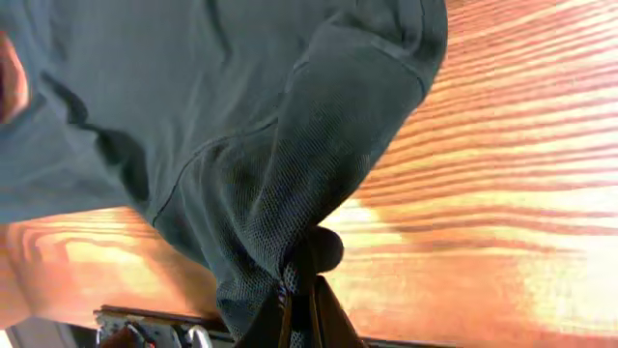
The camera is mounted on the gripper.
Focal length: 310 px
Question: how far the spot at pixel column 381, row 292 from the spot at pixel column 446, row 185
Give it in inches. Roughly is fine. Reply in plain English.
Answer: Estimated: 4 inches.

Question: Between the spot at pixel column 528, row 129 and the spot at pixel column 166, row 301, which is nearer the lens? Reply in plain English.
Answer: Closer: the spot at pixel column 528, row 129

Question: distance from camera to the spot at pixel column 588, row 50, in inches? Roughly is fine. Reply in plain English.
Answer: It's 7 inches away.

